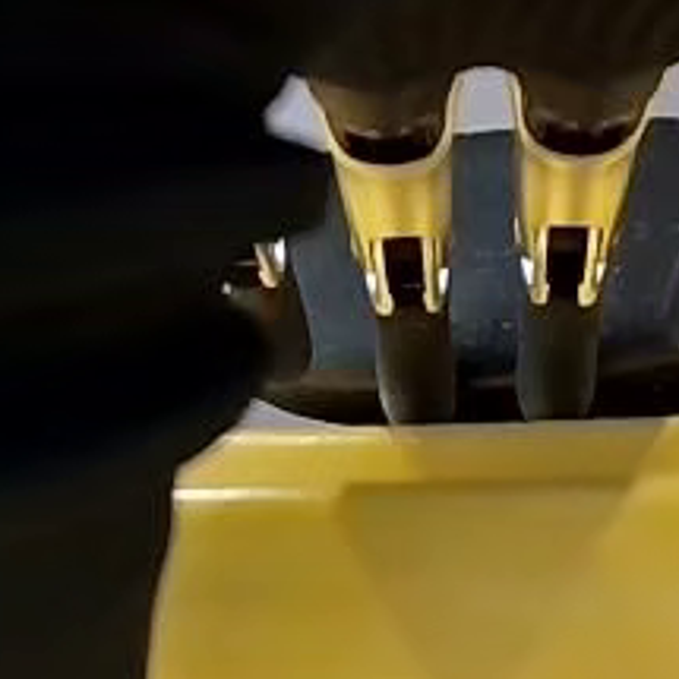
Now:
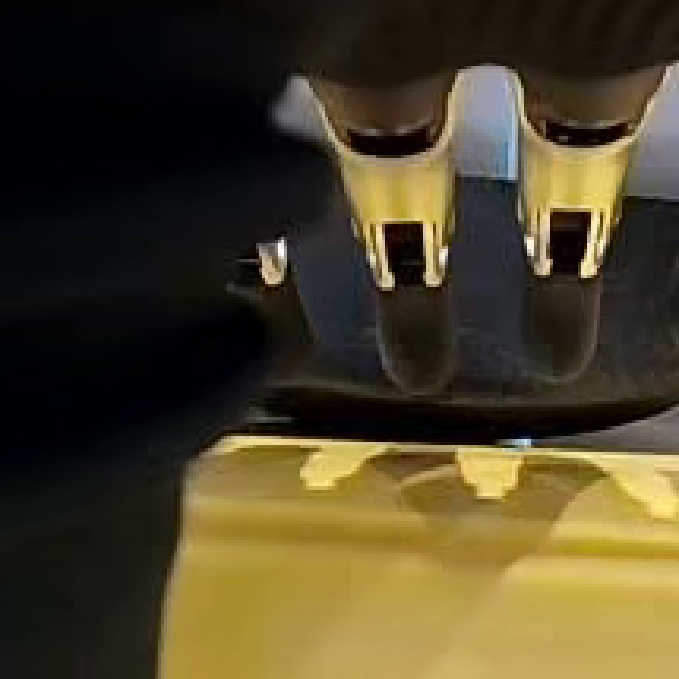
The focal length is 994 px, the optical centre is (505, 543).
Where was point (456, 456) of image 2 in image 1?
moved
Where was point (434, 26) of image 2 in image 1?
on the gripper
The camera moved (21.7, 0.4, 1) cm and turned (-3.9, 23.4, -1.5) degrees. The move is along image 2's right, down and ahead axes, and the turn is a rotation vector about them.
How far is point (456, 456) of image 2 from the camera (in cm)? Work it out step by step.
In image 1: it moved, so can't triangulate
Estimated depth ≈ 12.0 cm
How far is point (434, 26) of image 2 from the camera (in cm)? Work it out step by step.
In image 1: it moves with the camera, so can't triangulate
Estimated depth ≈ 7.8 cm
